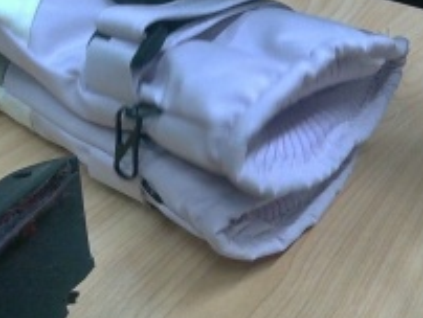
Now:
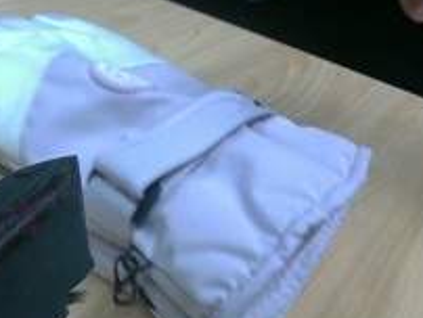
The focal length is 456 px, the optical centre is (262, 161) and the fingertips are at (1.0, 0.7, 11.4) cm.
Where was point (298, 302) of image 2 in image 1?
[330, 210]
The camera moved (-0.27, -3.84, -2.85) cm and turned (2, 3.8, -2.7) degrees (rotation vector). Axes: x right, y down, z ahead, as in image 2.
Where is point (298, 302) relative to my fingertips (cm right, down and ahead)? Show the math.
Match in image 1: (330, 210)
Lens distortion: small
Without the rotation = (330, 210) rotated by (-2, -3.8, 2.7) degrees = (297, 228)
Parallax in y = 228 − 302 = -74 px
Pixels from centre = 228 − 161 = 67 px
Depth = (focal length × move down − pixels from centre × move ahead) / parallax = (456 × (-3.84) − 67 × (-2.85)) / (-74) = (-1751.04 − (-190.95)) / (-74) = -1560.09 / (-74) = 21.1 cm
Right of the camera = (x − centre x) × depth / focal length = (298 − 262) × 21.1 / 456 = 1.7 cm
Down from the camera = (y − centre y) × depth / focal length = (302 − 161) × 21.1 / 456 = 6.5 cm
Offset = (right, down, depth) − fingertips = (1.7, 6.5, 21.1) − (1.0, 0.7, 11.4) = (0.7, 5.8, 9.7) cm
Would closing now pinch that exact spot? no
